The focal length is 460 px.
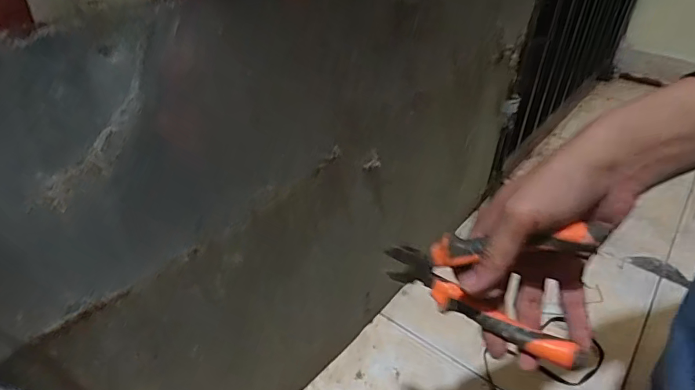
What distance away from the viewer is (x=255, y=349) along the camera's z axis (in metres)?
0.47

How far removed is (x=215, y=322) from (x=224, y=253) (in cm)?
7.0

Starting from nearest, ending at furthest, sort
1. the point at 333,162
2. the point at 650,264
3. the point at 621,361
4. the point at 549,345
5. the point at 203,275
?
the point at 549,345, the point at 203,275, the point at 333,162, the point at 621,361, the point at 650,264

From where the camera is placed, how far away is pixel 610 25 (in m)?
1.39

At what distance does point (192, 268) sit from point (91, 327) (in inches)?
3.13

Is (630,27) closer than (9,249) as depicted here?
No

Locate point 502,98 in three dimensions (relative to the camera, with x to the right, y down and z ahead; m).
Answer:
(0.267, -0.166, 0.789)

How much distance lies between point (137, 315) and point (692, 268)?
975 millimetres

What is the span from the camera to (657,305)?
797 millimetres

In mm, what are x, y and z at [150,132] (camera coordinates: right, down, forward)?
(-124, -39, 290)

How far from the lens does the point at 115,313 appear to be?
0.32 meters

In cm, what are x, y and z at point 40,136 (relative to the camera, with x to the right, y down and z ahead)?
(-16.1, -3.1, 24.3)

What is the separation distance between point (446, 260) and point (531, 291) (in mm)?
74

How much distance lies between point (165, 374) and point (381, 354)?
375 mm

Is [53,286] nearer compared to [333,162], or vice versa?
[53,286]

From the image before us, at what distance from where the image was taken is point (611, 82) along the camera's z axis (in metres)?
1.60

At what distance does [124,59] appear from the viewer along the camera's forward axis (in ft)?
0.83

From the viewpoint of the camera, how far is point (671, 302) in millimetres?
807

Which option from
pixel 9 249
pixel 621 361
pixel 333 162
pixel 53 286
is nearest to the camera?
pixel 9 249

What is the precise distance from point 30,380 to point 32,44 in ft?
0.70

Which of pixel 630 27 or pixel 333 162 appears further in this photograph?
pixel 630 27

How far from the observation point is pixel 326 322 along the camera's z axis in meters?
0.66

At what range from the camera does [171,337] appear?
378 mm
